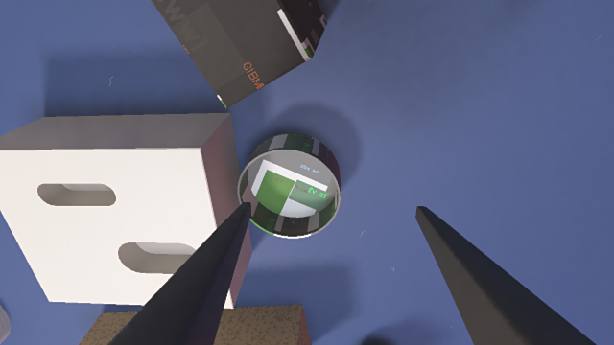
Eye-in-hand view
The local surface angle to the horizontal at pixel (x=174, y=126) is 90 deg.
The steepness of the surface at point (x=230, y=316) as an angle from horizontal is 90 deg.
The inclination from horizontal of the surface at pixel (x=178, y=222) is 0 deg.
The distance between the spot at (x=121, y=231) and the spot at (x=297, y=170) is 4 inches.
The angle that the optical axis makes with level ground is 62 deg.
